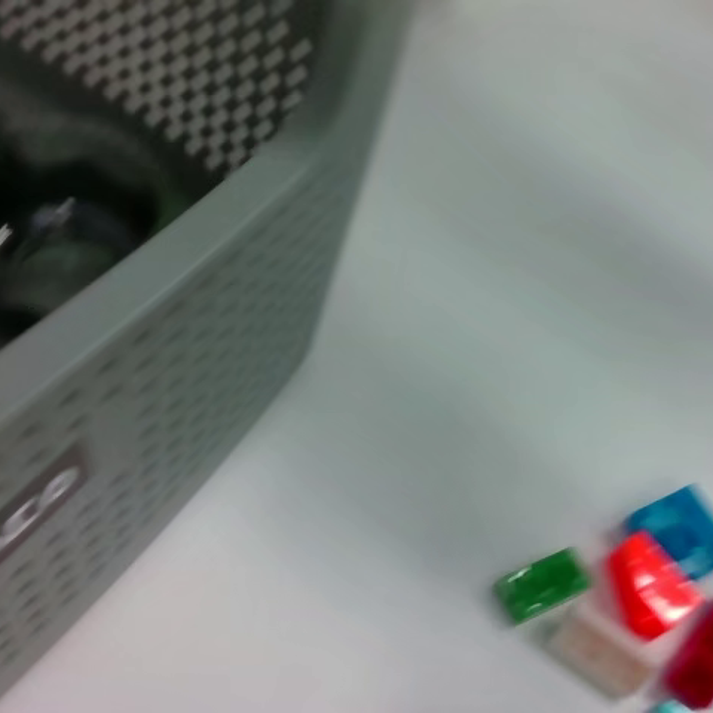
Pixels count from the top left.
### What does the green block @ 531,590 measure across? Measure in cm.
About 1.5 cm.

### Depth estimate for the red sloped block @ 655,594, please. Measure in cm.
About 31.7 cm.

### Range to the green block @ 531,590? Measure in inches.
About 12.2 in.

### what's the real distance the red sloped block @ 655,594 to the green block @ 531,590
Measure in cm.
About 4.5 cm.

